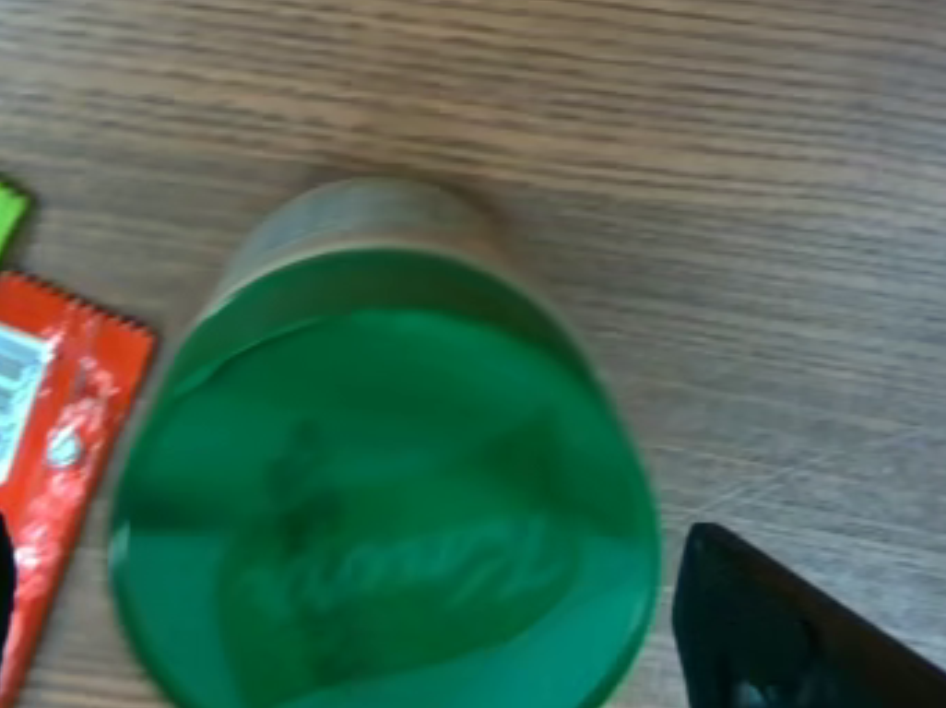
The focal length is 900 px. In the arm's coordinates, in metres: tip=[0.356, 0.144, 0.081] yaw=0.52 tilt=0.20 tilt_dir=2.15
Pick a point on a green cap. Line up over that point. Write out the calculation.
Green cap: pixel (385, 524)
Going straight down, the gripper lands at: (342, 524)
Gap right in the picture ≈ 0.004 m
Gap up in the picture ≈ 0.000 m
Picture right, in the arm's axes = (cos(yaw), sin(yaw)) = (cos(0.52), sin(0.52)) = (0.868, 0.497)
Picture up, in the arm's axes = (-sin(yaw), cos(yaw)) = (-0.497, 0.868)
Move = gap right × picture right + gap up × picture up = 0.004 × (0.868, 0.497) + 0.000 × (-0.497, 0.868) = (0.003, 0.002) m
New position = tip + move = (0.356, 0.144) + (0.003, 0.002) = (0.359, 0.146) m
Distance to move = √(0.003² + 0.002²) = 0.004 m
Lined up before the move (within 0.02 m)? 0.004 < 0.02, so yes
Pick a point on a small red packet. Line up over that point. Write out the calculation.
Small red packet: pixel (59, 352)
Going straight down, the gripper lands at: (342, 524)
Gap right in the picture ≈ -0.060 m
Gap up in the picture ≈ -0.010 m (as if seen from straight overhead; perspective puts the point's pixel above the landing spot)
Picture right, in the arm's axes = (cos(yaw), sin(yaw)) = (cos(0.52), sin(0.52)) = (0.868, 0.497)
Picture up, in the arm's axes = (-sin(yaw), cos(yaw)) = (-0.497, 0.868)
Move = gap right × picture right + gap up × picture up = -0.060 × (0.868, 0.497) + (-0.010) × (-0.497, 0.868) = (-0.047, -0.038) m
New position = tip + move = (0.356, 0.144) + (-0.047, -0.038) = (0.309, 0.106) m
Distance to move = √((-0.047)² + (-0.038)²) = 0.060 m
Lined up before the move (within 0.02 m)? 0.060 ≥ 0.02, so no
